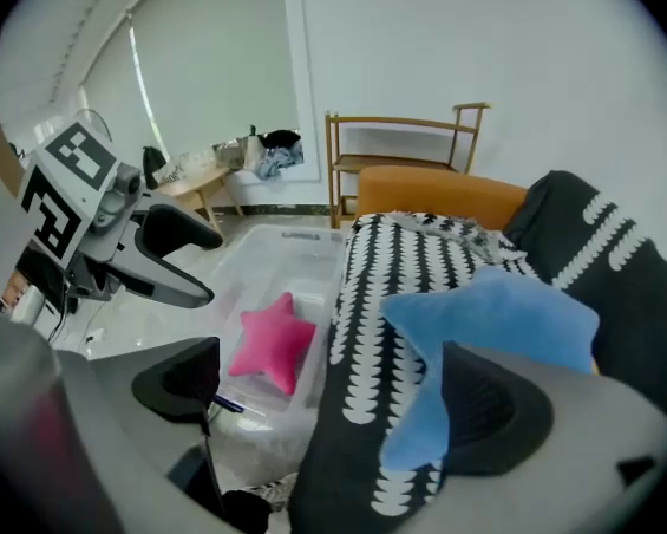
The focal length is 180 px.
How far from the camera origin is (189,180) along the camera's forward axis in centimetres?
104.9

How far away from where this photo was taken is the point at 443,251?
0.44m

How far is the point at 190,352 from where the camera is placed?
73 millimetres

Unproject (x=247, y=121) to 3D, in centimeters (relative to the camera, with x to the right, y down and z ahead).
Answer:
(-62.3, -105.7, 97.7)

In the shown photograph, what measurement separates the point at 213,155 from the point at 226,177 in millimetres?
246

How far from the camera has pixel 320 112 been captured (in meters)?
0.86

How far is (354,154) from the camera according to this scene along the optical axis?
101.9 centimetres

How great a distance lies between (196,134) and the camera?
1.05m

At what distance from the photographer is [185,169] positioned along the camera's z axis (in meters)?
1.22

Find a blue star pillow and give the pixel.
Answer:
(499, 330)

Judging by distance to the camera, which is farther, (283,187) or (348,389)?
(283,187)

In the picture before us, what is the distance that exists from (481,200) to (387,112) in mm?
795

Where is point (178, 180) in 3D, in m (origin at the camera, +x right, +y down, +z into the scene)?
(-1.377, -0.757, 1.164)

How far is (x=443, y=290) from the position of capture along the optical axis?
1.155 feet

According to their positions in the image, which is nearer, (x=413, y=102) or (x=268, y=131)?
(x=413, y=102)

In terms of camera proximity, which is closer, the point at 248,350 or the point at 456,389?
the point at 456,389

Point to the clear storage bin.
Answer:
[288, 240]

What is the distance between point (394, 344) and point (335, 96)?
1.23m

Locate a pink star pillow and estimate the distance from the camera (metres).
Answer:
(269, 342), 0.565 metres

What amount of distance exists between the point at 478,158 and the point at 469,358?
3.925 ft
